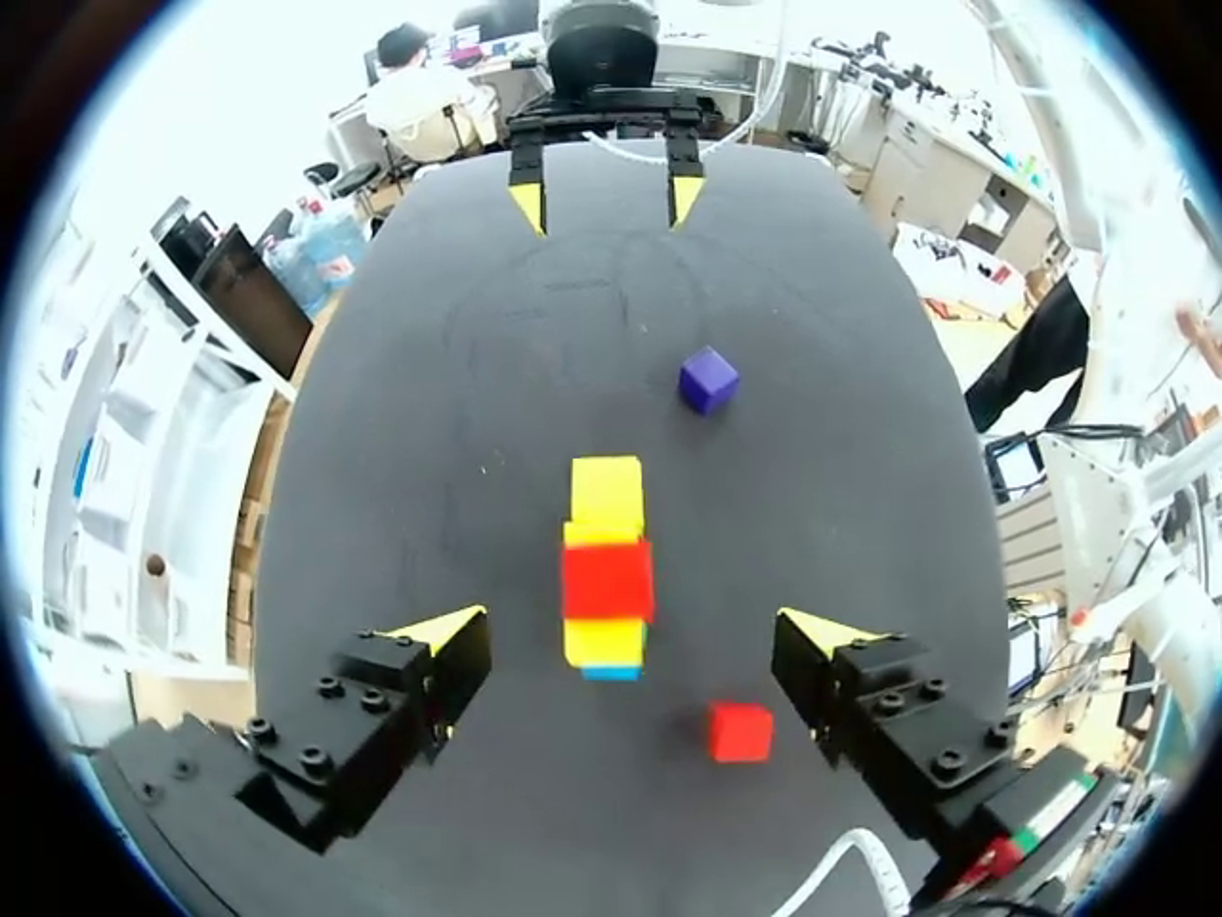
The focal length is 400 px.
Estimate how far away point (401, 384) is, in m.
0.31
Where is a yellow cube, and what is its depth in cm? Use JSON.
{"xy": [596, 644], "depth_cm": 15.3}
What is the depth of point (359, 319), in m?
0.35
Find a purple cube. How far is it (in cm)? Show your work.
Pixel: (707, 377)
Edge pixels: (687, 400), (726, 361)
Size in the image = sqrt((726 - 687)^2 + (400 - 361)^2) = 55 px
Real size ≈ 4.0 cm
Depth = focal length * real size / size in the image = 400 * 4.0 / 55 = 29.1 cm
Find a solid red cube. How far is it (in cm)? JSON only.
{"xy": [739, 726], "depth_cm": 19.1}
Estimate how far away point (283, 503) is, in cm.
27.1
